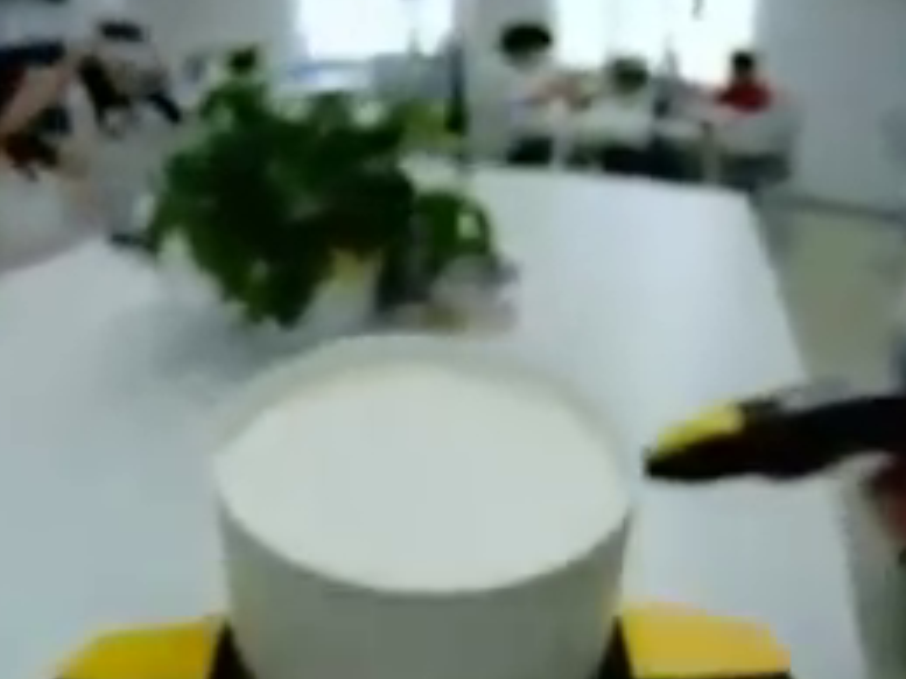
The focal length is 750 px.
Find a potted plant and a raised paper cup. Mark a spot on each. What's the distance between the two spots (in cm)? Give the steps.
Potted plant: at (309, 194), depth ≈ 71.5 cm
Raised paper cup: at (421, 614), depth ≈ 6.8 cm
Offset across the image ≈ 15.5 cm
Depth offset = 71.5 - 6.8 = 64.7 cm
Straight-line distance = √(offset across the image² + depth offset²) = √(15.5² + 64.7²) = 66.5 cm
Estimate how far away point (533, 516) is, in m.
0.08
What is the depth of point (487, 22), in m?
5.38
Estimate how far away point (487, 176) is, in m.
1.92
